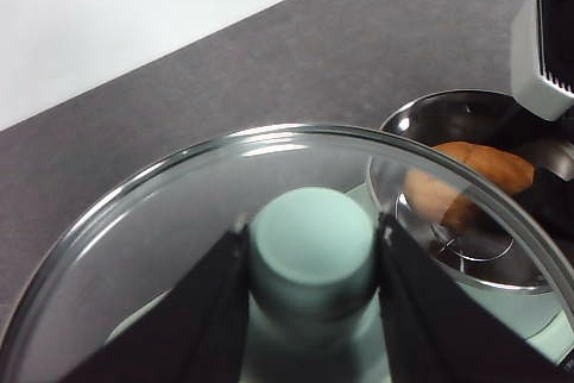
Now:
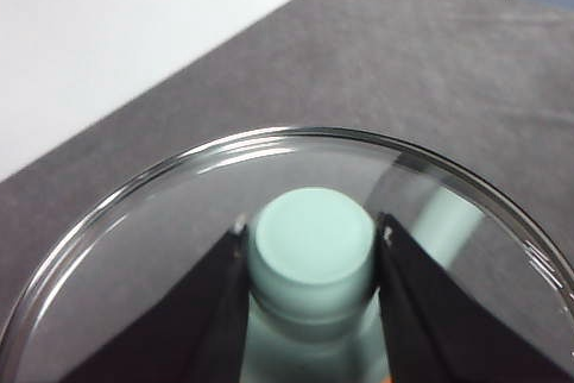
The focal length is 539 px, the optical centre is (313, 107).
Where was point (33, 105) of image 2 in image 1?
out of view
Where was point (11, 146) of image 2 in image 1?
[228, 5]
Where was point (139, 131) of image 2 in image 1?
[320, 12]
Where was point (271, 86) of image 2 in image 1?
out of view
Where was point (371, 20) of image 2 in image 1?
out of view
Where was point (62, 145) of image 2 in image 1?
[261, 12]
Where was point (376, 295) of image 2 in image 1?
moved
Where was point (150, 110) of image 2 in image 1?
out of view
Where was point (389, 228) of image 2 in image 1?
on the gripper
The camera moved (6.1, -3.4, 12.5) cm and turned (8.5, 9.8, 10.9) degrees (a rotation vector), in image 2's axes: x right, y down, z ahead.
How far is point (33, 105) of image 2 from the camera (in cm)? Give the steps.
In image 1: out of view, so can't triangulate
Depth by eye ≈ 53.0 cm
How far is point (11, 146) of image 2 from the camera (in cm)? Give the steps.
In image 1: (228, 5)
Lens distortion: small
Without the rotation = (228, 5) rotated by (-8.5, -9.8, -10.9) degrees = (121, 110)
Parallax in x = 121 - 11 = 110 px
Pixels from centre = 121 - 313 = -192 px
Depth = (focal length × move right - pixels from centre × move ahead) / parallax = (539 × 6.1 - (-192) × 12.5) / 110 = (3287.9 - (-2400)) / 110 = 5687.9 / 110 = 51.7 cm
